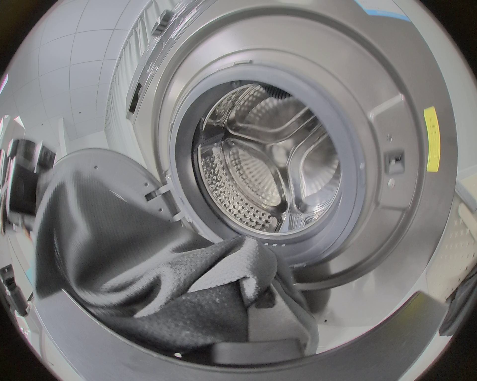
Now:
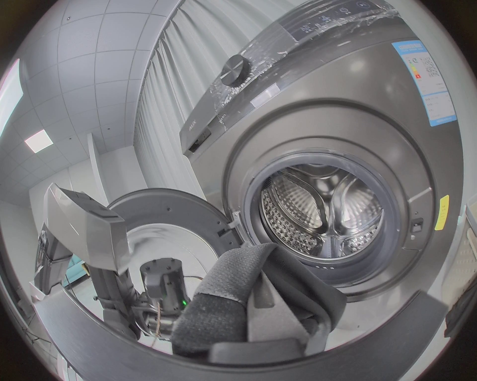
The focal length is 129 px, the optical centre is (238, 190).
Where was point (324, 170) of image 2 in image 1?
[278, 135]
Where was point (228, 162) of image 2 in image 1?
[155, 112]
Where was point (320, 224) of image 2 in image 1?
[278, 201]
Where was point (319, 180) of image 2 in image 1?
[274, 148]
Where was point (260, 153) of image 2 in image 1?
[178, 93]
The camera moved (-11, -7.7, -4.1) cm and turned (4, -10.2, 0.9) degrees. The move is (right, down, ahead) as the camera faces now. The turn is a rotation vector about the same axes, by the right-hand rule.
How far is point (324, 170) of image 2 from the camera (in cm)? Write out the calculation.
Match in image 1: (278, 135)
Lens distortion: too large to triangulate
Estimated depth ≈ 39.8 cm
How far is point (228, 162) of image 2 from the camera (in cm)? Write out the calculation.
Match in image 1: (155, 112)
Lens distortion: too large to triangulate
Estimated depth ≈ 29.0 cm
